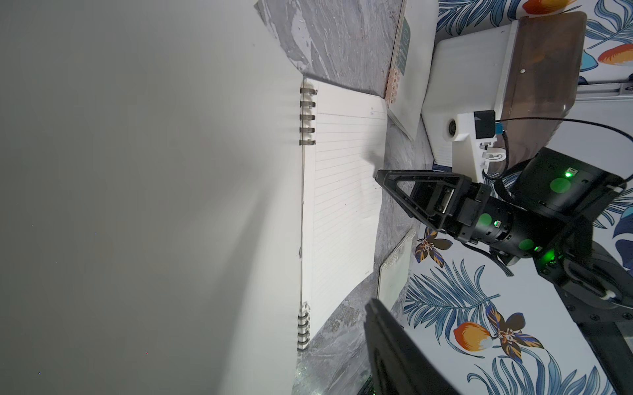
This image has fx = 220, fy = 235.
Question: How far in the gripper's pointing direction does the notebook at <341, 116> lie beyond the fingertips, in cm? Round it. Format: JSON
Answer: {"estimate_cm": 18}

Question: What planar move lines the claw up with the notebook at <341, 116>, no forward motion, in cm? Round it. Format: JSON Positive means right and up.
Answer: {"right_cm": 3, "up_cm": 4}

